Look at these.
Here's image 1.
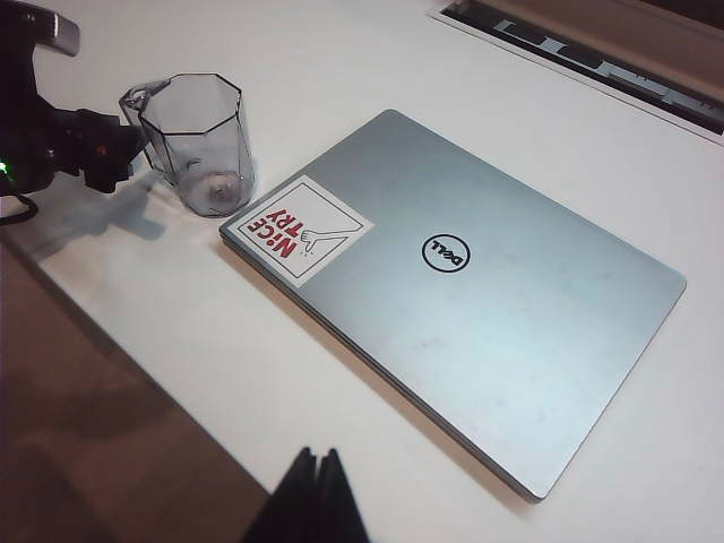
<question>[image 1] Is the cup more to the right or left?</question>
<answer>Left.</answer>
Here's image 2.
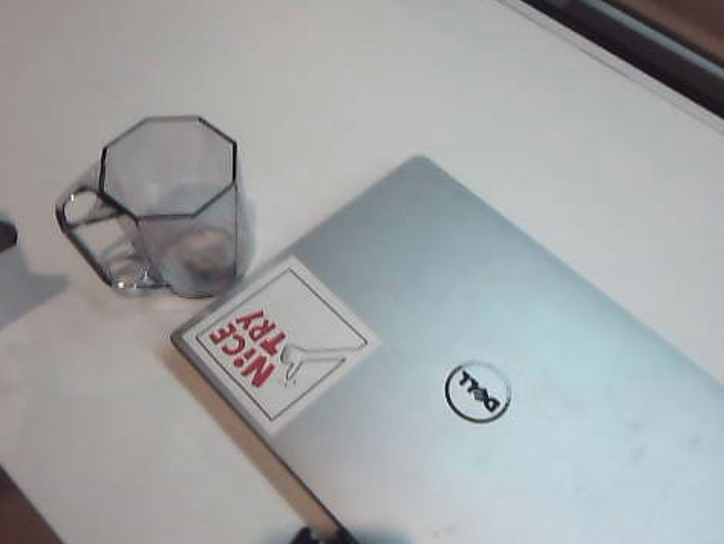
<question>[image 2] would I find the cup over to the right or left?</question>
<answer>Left.</answer>
